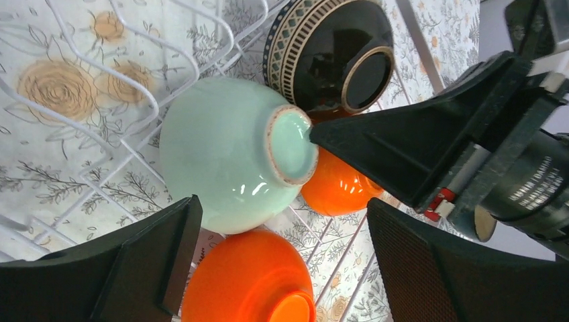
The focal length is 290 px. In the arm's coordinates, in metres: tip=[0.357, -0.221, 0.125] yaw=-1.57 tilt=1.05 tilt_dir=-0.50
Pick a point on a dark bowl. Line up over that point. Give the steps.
Dark bowl: pixel (321, 47)
Where the gripper would land: (247, 194)
Error right in the image ≈ 0.047 m
Error up in the image ≈ 0.096 m
Image right, in the arm's axes = (cos(yaw), sin(yaw)) = (cos(-1.57), sin(-1.57)) = (0.001, -1.000)
Image up, in the arm's axes = (-sin(yaw), cos(yaw)) = (1.000, 0.001)
Move = error right * image right + error up * image up = 0.047 * (0.001, -1.000) + 0.096 * (1.000, 0.001) = (0.096, -0.047) m
Goal = tip + move = (0.357, -0.221) + (0.096, -0.047) = (0.453, -0.268) m
Length of the move = sqrt(0.096^2 + (-0.047)^2) = 0.107 m
Lined up before moving (within 0.02 m)? 0.107 >= 0.02, so no
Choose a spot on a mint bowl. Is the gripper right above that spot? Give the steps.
Mint bowl: pixel (227, 151)
Where the gripper would land: (247, 194)
Error right in the image ≈ -0.012 m
Error up in the image ≈ 0.026 m
Image right, in the arm's axes = (cos(yaw), sin(yaw)) = (cos(-1.57), sin(-1.57)) = (0.001, -1.000)
Image up, in the arm's axes = (-sin(yaw), cos(yaw)) = (1.000, 0.001)
Move = error right * image right + error up * image up = -0.012 * (0.001, -1.000) + 0.026 * (1.000, 0.001) = (0.026, 0.012) m
Goal = tip + move = (0.357, -0.221) + (0.026, 0.012) = (0.383, -0.209) m
Length of the move = sqrt(0.026^2 + 0.012^2) = 0.029 m
Lined up (within 0.02 m)? 0.029 >= 0.02, so no
